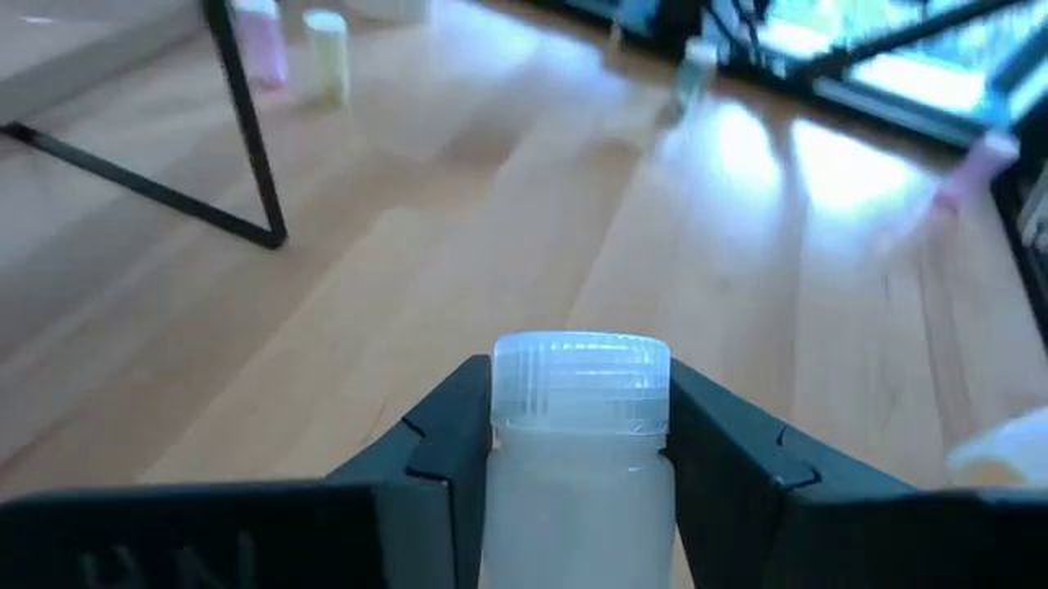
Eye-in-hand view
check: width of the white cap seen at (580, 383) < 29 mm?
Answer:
yep
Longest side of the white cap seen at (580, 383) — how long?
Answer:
Probably 30 mm.
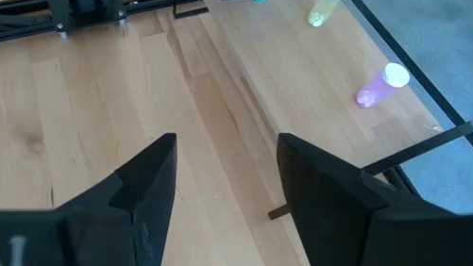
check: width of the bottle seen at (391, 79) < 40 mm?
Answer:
yep
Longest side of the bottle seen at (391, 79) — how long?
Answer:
Probably 64 mm.
